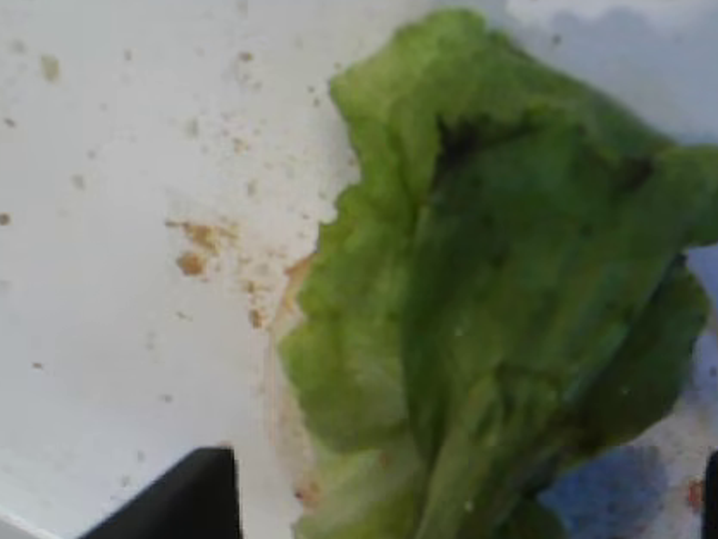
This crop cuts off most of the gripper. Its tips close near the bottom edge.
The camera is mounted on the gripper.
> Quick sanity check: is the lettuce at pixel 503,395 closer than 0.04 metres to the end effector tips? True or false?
True.
